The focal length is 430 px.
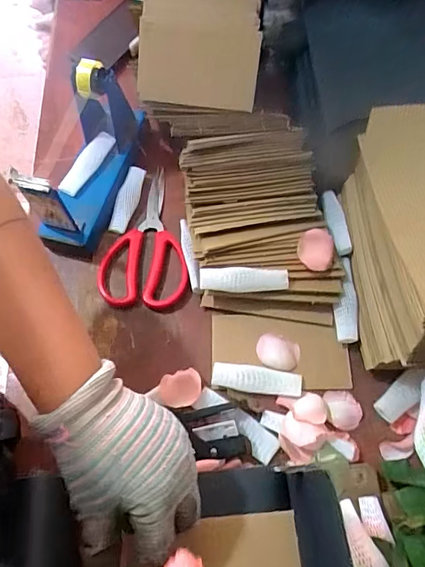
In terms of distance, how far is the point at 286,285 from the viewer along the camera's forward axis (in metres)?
0.439

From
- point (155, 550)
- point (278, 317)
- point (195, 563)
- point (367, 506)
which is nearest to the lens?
point (195, 563)

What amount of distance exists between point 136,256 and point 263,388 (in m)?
0.207

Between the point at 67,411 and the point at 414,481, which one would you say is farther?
the point at 414,481

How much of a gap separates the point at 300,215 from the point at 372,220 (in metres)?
0.076

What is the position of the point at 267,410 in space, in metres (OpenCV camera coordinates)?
(0.053, 0.123, 0.415)

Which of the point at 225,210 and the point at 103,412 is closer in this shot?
the point at 103,412

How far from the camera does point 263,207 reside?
0.468 metres

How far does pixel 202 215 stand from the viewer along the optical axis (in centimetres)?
46.7

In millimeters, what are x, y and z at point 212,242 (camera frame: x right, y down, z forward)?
(0, -43, 452)

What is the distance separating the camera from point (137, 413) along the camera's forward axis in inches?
10.82

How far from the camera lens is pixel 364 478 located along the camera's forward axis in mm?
375

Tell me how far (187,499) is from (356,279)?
29.0cm

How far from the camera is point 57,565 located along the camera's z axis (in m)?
0.263

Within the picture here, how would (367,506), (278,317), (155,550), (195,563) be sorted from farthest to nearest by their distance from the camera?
1. (278,317)
2. (367,506)
3. (155,550)
4. (195,563)

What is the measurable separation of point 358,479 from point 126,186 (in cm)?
39.7

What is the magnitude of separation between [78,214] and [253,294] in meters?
0.219

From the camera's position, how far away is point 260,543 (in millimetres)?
299

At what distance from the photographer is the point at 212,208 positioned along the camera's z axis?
1.542ft

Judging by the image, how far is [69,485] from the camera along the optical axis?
9.90 inches

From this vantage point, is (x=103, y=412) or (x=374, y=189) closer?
(x=103, y=412)

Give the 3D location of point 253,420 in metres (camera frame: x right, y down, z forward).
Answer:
(0.039, 0.132, 0.414)

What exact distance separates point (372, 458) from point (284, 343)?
0.133m
